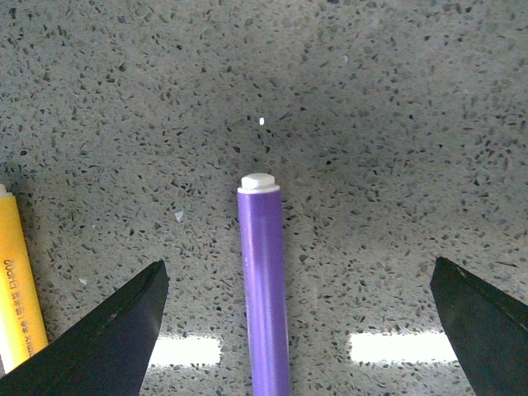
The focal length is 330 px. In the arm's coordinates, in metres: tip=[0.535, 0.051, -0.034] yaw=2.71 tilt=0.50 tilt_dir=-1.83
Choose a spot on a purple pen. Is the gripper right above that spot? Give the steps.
Purple pen: pixel (264, 281)
Spot straight below the gripper: (291, 254)
Offset right in the image ≈ -0.010 m
Offset up in the image ≈ -0.009 m
Image right, in the arm's axes = (cos(yaw), sin(yaw)) = (cos(2.71), sin(2.71)) = (-0.908, 0.418)
Image up, in the arm's axes = (-sin(yaw), cos(yaw)) = (-0.418, -0.908)
Move = offset right × image right + offset up × image up = -0.010 × (-0.908, 0.418) + (-0.009) × (-0.418, -0.908) = (0.013, 0.004) m
Goal = tip + move = (0.535, 0.051) + (0.013, 0.004) = (0.548, 0.055) m
Distance to move = √(0.013² + 0.004²) = 0.014 m
Lined up (within 0.02 m)? 0.014 < 0.02, so yes
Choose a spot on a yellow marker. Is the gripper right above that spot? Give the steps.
Yellow marker: pixel (18, 285)
Spot straight below the gripper: (291, 254)
Offset right in the image ≈ -0.109 m
Offset up in the image ≈ -0.015 m
Image right, in the arm's axes = (cos(yaw), sin(yaw)) = (cos(2.71), sin(2.71)) = (-0.908, 0.418)
Image up, in the arm's axes = (-sin(yaw), cos(yaw)) = (-0.418, -0.908)
Move = offset right × image right + offset up × image up = -0.109 × (-0.908, 0.418) + (-0.015) × (-0.418, -0.908) = (0.105, -0.032) m
Goal = tip + move = (0.535, 0.051) + (0.105, -0.032) = (0.640, 0.019) m
Distance to move = √(0.105² + (-0.032)²) = 0.110 m
Lined up (within 0.02 m)? 0.110 ≥ 0.02, so no
